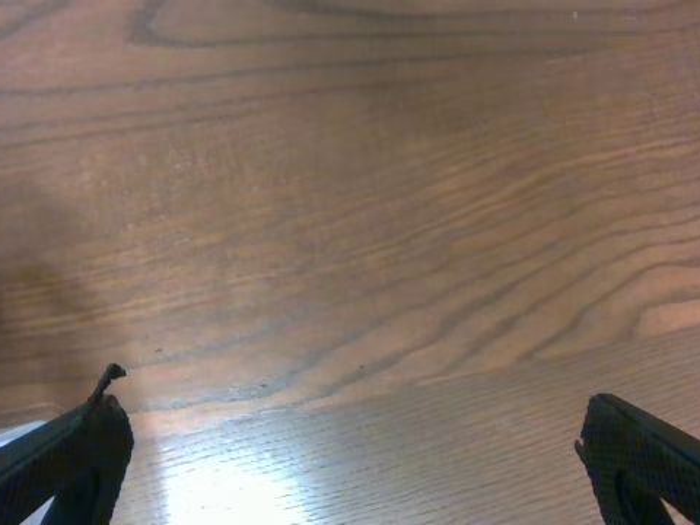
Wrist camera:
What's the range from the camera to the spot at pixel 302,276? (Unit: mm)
Approximately 303 millimeters.
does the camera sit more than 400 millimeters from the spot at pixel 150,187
no
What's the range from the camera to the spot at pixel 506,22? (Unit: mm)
317 millimeters.
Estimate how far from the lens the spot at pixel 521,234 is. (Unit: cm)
Roughly 31.0 centimeters.
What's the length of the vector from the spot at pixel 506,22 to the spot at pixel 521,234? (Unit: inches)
Best guess: 5.7 inches.
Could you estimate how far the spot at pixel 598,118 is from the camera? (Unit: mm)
It's roughly 317 millimeters from the lens.
